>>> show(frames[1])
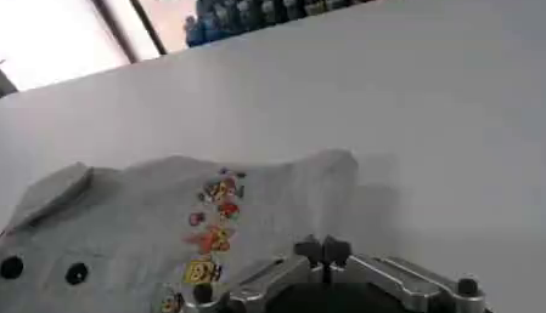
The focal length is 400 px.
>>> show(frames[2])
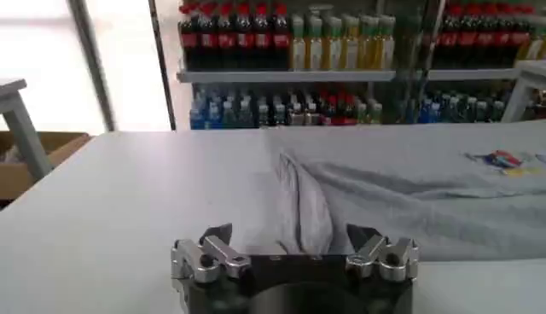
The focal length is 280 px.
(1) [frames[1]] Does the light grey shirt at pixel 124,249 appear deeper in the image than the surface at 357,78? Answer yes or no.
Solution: no
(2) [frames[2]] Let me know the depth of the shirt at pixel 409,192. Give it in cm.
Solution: 30.2 cm
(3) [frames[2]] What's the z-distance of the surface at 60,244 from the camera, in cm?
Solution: 23.3 cm
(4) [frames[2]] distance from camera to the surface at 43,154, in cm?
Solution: 87.2 cm
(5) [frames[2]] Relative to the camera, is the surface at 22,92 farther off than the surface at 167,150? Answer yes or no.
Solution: yes
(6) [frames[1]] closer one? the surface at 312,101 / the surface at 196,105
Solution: the surface at 312,101
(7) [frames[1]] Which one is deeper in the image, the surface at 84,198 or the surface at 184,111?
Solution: the surface at 184,111
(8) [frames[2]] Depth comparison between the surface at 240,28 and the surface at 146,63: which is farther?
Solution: the surface at 146,63
